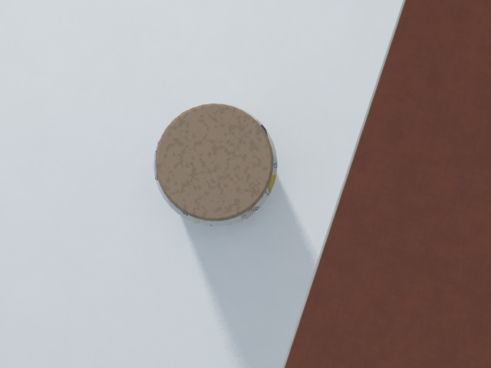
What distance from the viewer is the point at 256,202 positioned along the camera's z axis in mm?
464

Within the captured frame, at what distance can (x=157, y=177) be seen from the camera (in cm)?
46.5

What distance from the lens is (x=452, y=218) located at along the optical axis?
1.423 metres

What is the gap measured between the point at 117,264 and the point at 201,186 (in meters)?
0.149

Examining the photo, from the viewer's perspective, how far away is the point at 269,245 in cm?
57.4

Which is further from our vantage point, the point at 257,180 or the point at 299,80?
the point at 299,80

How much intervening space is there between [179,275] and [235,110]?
0.172 meters

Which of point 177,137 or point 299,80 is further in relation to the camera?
point 299,80

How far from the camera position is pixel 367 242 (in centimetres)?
142.0

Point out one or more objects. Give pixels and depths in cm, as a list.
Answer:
- jar (215, 164): 46.4 cm

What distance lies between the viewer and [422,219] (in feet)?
4.669

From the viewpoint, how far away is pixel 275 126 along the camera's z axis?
1.902ft

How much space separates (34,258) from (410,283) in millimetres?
996

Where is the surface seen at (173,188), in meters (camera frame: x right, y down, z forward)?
(-0.048, 0.003, 0.463)

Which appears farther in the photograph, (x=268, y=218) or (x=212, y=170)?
(x=268, y=218)

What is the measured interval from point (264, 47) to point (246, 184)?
0.552 ft

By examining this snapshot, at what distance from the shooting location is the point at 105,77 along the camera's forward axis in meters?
0.582

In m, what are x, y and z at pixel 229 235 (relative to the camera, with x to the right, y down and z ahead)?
(-0.013, 0.043, 0.574)
